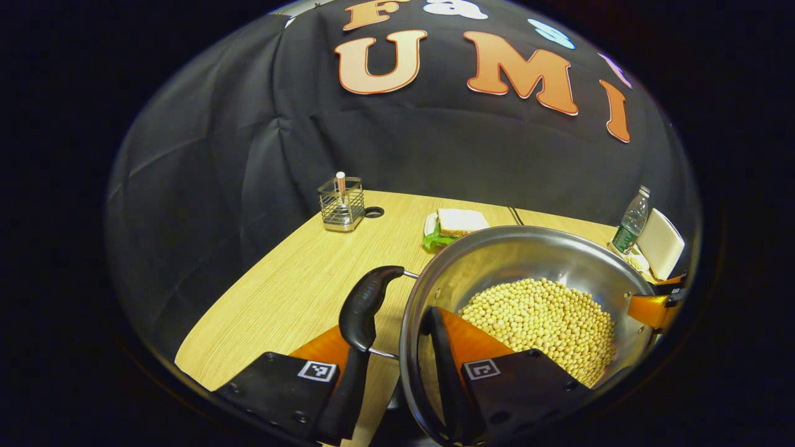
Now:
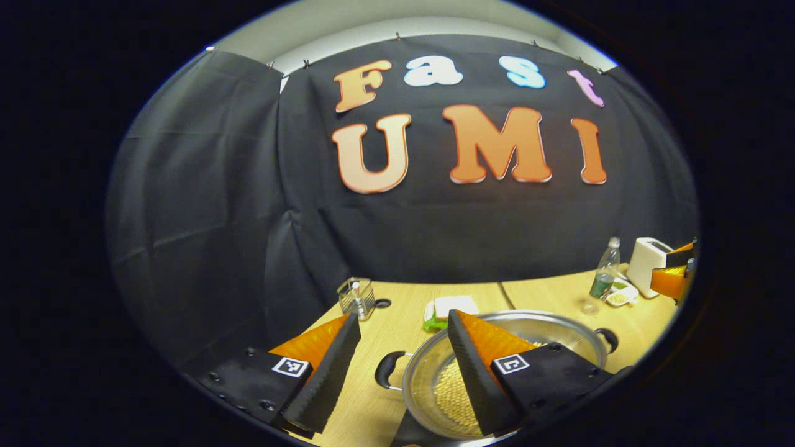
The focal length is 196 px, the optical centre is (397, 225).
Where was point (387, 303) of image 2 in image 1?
[379, 212]
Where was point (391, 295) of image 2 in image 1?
[385, 204]
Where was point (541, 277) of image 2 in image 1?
[552, 217]
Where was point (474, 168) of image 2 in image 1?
[495, 82]
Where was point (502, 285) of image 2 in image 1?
[514, 211]
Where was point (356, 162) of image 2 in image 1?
[359, 67]
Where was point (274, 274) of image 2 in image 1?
[254, 187]
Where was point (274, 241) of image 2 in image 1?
[258, 151]
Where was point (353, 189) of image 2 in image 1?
[352, 91]
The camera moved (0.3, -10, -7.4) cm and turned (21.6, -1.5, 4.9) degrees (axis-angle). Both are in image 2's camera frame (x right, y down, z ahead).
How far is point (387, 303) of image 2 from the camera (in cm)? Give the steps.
Same point in image 1: (379, 212)
Lens distortion: too large to triangulate
Depth ≈ 50.8 cm
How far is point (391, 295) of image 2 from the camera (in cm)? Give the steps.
Same point in image 1: (385, 204)
Lens distortion: too large to triangulate
Depth ≈ 55.6 cm
